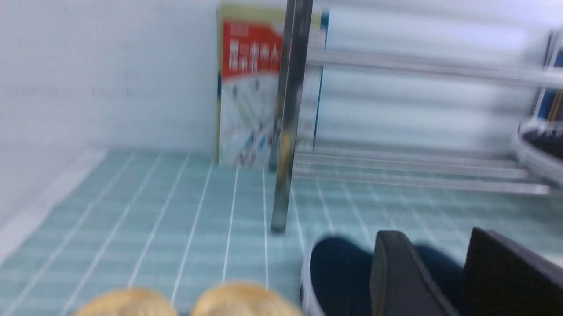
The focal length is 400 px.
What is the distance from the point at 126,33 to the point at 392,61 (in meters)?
0.422

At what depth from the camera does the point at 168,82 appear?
68.3 cm

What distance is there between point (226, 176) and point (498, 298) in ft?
1.800

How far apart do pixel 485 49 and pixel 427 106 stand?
135 mm

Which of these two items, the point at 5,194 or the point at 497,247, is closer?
the point at 497,247

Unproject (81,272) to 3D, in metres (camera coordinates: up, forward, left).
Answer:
(-0.109, 0.397, 0.201)

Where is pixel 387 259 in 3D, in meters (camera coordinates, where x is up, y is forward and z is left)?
(-0.024, 0.098, -0.026)

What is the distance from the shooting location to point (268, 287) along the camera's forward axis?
40.5 centimetres

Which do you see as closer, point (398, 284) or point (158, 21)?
point (398, 284)

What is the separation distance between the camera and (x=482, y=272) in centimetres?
10.6

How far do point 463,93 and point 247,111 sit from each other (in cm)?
39.7

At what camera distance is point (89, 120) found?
2.281 feet

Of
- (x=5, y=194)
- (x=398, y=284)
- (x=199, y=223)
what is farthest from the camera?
(x=5, y=194)

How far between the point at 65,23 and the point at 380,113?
55.3 centimetres

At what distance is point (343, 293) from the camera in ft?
1.248

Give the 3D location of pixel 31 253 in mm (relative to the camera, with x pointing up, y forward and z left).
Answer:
(-94, 415, 263)

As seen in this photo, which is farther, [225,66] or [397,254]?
[225,66]

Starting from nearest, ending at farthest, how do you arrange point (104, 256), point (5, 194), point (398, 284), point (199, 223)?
point (398, 284), point (104, 256), point (199, 223), point (5, 194)

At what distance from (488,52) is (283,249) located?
20.79 inches

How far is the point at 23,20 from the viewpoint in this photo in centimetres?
62.7

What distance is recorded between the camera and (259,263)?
1.436 feet

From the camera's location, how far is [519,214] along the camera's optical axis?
616mm

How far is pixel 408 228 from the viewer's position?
540 millimetres
